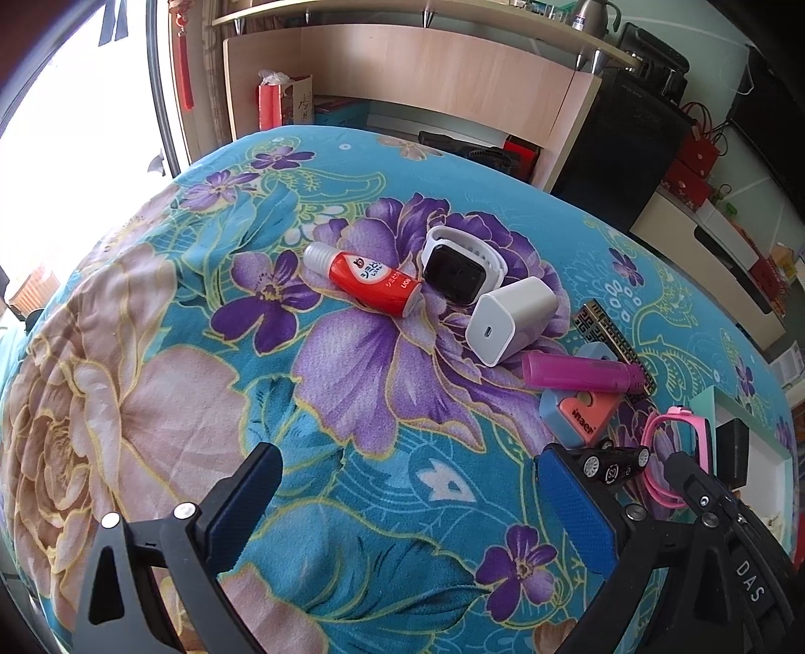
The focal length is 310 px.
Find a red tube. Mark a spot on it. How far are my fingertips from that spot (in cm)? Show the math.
Where the fingertips would meet: pixel (407, 435), depth: about 13.1 cm
Red tube: pixel (381, 287), depth: about 16.7 cm
Ahead = object depth - fingertip depth = 16.7 - 13.1 = 3.6 cm
Right of the fingertips: about -1.5 cm
Down from the fingertips: about -7.2 cm
Straight-line distance = sqrt(ahead^2 + right^2 + down^2) = sqrt(3.6^2 + (-1.5)^2 + (-7.2)^2) = 8.2 cm
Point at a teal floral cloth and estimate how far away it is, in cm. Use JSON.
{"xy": [191, 341], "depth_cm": 14.6}
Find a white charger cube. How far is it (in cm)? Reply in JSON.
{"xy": [509, 316], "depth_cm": 14.4}
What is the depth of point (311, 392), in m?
0.148
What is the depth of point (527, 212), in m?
0.257
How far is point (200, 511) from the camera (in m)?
0.063
